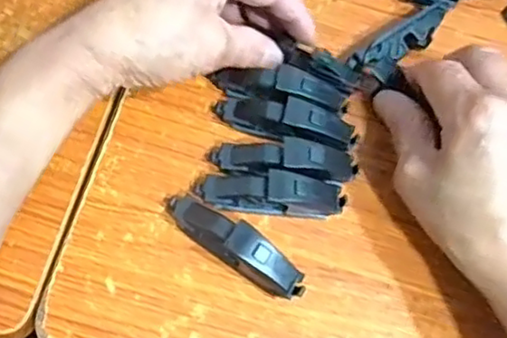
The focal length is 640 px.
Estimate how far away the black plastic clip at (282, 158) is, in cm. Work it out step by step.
Endpoints: (209, 152), (357, 167)
Actual size ≈ 8.2 cm
Size in pixels = √((357 − 209)² + (167 − 152)²) = 149 px
Distance = focal length × actual size / size in pixels = 640 × 8.2 / 149 = 35.2 cm
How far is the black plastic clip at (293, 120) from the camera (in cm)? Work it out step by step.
Endpoints: (212, 108), (353, 129)
Actual size ≈ 8.2 cm
Size in pixels = √((353 − 212)² + (129 − 108)²) = 143 px
Distance = focal length × actual size / size in pixels = 640 × 8.2 / 143 = 36.7 cm
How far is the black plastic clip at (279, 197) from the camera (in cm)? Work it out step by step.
Endpoints: (193, 188), (345, 200)
Actual size ≈ 8.3 cm
Size in pixels = √((345 − 193)² + (200 − 188)²) = 152 px
Distance = focal length × actual size / size in pixels = 640 × 8.3 / 152 = 34.9 cm
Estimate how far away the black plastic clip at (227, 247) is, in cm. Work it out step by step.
Endpoints: (170, 198), (304, 292)
Actual size ≈ 8.5 cm
Size in pixels = √((304 − 170)² + (292 − 198)²) = 164 px
Distance = focal length × actual size / size in pixels = 640 × 8.5 / 164 = 33.2 cm
